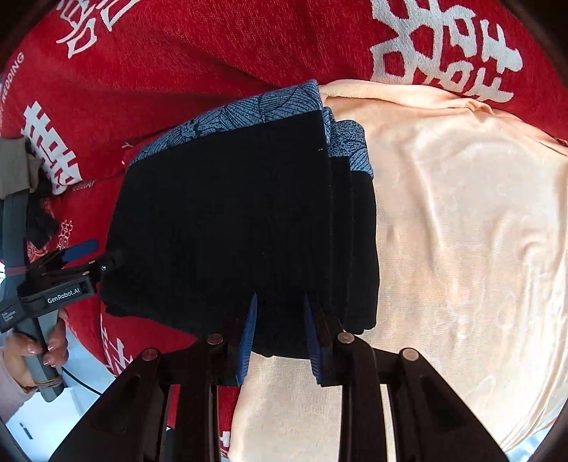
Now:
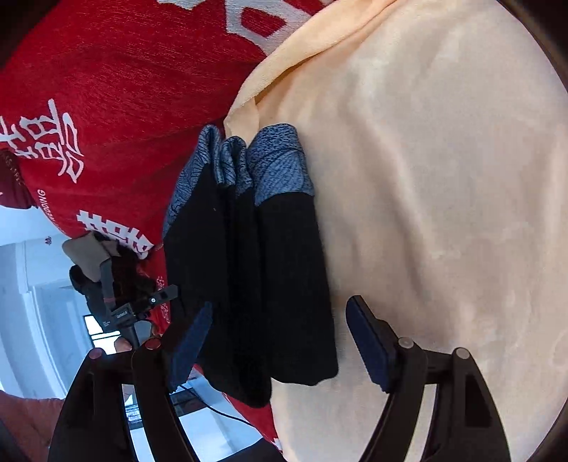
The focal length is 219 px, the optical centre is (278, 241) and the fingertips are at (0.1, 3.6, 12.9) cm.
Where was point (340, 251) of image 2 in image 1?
[379, 231]
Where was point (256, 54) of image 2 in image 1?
[366, 74]
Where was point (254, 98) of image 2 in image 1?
[332, 95]
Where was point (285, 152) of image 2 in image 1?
[365, 148]
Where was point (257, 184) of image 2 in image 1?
[350, 156]
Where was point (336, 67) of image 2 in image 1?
[401, 118]
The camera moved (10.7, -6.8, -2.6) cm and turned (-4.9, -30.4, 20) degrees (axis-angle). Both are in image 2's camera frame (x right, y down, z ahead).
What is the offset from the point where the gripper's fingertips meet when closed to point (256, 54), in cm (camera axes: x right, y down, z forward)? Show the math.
Match in image 1: (366, 74)
Lens distortion: too large to triangulate
Depth by eye: about 12.5 cm
Right of the camera: about -1.7 cm
Down from the camera: about -14.8 cm
Offset = (right, down, depth) - fingertips = (-1.7, -14.8, 12.5) - (0.1, 3.6, 12.9) = (-1.8, -18.4, -0.4) cm
Between the fingers? no
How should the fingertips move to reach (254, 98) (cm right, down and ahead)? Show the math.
Match in image 1: (332, 95)
Lens distortion: large, but it has little effect on this depth
Without the rotation = (332, 95) rotated by (4.9, 30.4, -20) degrees = (410, -16)
Shift in x = 410 - 254 = 156 px
Pixels from centre = 410 - 278 = 132 px
Depth = (focal length * move right - pixels from centre * move ahead) / shift = (219 * 10.7 - 132 * (-2.6)) / 156 = (2343.3 - (-343.2)) / 156 = 2686.5 / 156 = 17.2 cm
Right of the camera: about -2.3 cm
Down from the camera: about -13.4 cm
Offset = (right, down, depth) - fingertips = (-2.3, -13.4, 17.2) - (0.1, 3.6, 12.9) = (-2.4, -17.0, 4.3) cm
Between the fingers? no
